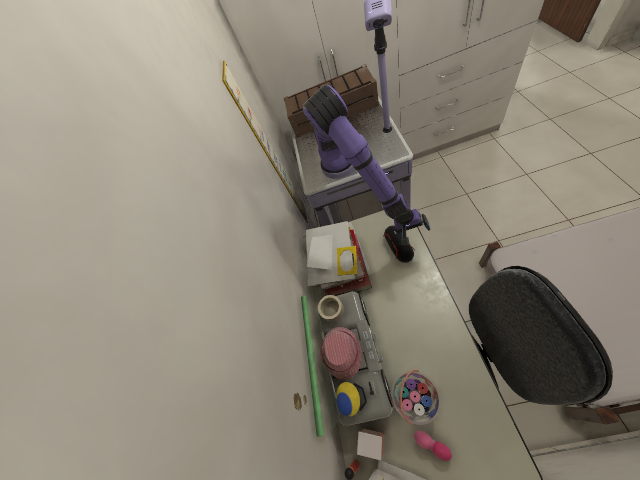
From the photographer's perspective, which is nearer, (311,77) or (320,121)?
(320,121)

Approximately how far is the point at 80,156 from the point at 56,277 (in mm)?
166

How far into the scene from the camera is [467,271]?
185.3 centimetres

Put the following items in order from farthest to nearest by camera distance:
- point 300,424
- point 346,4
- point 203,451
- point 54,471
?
point 346,4, point 300,424, point 203,451, point 54,471

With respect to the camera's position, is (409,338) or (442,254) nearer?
(409,338)

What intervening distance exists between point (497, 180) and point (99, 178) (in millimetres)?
2522

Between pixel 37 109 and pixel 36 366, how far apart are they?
0.28 meters

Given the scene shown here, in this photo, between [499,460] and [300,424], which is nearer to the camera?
[300,424]

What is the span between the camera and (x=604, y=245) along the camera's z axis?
1.44m

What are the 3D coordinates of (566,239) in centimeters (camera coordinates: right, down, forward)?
(141.7, -0.3, 150.8)

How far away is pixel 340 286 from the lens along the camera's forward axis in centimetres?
122.5

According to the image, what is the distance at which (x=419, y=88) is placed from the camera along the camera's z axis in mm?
1895

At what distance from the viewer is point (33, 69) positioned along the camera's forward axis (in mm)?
315

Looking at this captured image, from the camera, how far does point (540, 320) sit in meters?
0.76

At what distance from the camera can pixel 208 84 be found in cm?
85.6

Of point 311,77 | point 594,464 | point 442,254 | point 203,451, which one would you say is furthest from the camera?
point 442,254

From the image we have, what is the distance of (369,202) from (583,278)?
1479 millimetres

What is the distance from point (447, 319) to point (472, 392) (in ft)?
0.85

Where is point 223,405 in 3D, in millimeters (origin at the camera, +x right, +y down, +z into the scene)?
(-165, 283, 448)

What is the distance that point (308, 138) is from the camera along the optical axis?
5.159ft

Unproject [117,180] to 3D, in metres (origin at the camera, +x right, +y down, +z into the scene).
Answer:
(-0.296, -0.087, 0.383)

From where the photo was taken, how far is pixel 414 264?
1.23 metres

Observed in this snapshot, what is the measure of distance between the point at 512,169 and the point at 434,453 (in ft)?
7.13
